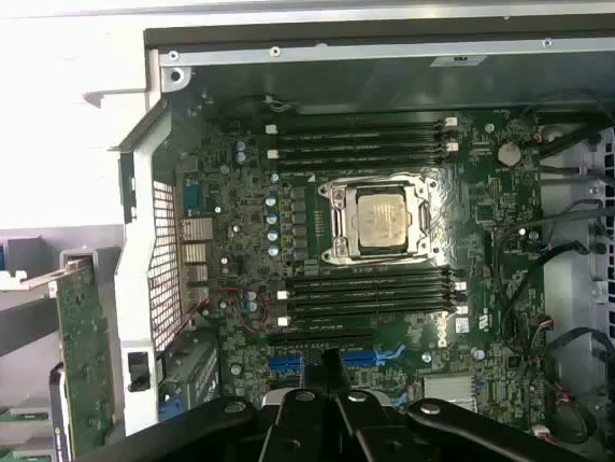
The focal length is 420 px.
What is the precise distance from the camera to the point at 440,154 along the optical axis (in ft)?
1.181

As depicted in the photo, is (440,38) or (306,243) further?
(306,243)

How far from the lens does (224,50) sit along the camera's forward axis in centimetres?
20.7

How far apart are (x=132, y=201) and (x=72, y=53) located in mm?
231

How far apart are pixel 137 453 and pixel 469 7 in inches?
16.39

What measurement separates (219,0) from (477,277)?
0.329 metres

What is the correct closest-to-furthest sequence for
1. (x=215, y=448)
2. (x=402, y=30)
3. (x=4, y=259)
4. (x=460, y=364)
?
(x=215, y=448) → (x=402, y=30) → (x=4, y=259) → (x=460, y=364)

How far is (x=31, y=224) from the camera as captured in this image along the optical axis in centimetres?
36.8

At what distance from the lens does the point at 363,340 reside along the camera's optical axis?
0.363 m

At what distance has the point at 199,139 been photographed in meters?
0.304

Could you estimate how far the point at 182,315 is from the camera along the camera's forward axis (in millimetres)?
324

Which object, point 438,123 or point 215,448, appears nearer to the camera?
point 215,448

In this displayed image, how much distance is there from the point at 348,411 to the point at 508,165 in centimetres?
32.3

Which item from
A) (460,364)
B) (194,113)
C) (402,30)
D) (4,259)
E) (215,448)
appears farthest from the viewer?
(460,364)

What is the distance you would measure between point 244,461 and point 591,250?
0.391 metres

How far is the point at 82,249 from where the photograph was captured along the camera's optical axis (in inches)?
13.07

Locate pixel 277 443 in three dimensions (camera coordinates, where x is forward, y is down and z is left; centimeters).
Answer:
(8.3, 4.2, 0.6)

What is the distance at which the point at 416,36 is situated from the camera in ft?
0.720

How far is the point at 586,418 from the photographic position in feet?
1.185

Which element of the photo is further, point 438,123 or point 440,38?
point 438,123

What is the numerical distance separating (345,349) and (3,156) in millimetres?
343

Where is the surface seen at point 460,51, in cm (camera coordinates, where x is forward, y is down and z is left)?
(22.7, -9.6, -8.2)

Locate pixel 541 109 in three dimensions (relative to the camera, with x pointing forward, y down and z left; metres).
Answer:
(0.365, -0.105, -0.202)
